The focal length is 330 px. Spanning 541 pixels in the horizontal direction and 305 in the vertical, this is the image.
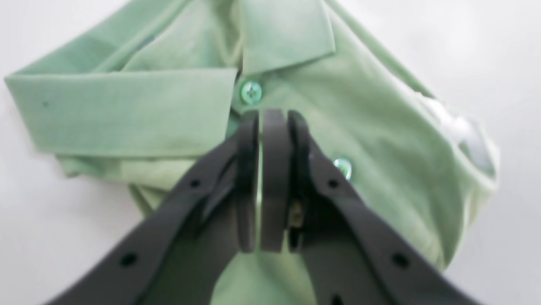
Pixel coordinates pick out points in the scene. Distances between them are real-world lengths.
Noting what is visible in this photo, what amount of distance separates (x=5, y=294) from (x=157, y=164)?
12.3cm

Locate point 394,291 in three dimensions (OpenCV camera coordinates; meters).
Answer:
(0.021, 0.024, 0.056)

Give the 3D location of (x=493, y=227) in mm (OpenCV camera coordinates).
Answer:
(144, 48, 212)

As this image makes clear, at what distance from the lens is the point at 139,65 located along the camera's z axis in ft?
0.619

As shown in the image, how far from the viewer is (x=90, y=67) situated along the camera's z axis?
0.628ft

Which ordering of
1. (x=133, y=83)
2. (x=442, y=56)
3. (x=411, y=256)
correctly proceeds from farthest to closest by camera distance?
(x=442, y=56) > (x=133, y=83) > (x=411, y=256)

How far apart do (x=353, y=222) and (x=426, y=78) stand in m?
0.198

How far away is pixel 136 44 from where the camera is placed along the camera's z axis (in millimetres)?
195

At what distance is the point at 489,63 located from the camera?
23.8 cm

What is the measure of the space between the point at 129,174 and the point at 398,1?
22.1cm

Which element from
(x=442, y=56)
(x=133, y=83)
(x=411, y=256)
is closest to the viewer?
(x=411, y=256)

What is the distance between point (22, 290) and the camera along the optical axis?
0.192 m

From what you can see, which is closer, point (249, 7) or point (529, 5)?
point (249, 7)

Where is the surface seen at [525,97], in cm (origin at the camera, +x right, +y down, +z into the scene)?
(18.4, -4.0, 23.5)

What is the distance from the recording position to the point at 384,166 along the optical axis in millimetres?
189

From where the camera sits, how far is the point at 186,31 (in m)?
0.195

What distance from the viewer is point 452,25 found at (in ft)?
0.792

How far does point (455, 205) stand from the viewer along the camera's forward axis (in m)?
0.185

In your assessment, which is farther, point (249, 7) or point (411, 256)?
point (249, 7)

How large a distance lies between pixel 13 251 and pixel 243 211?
180 mm

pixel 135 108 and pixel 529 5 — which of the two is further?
pixel 529 5

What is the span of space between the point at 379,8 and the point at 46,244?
0.272m

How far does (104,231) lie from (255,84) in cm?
12.7
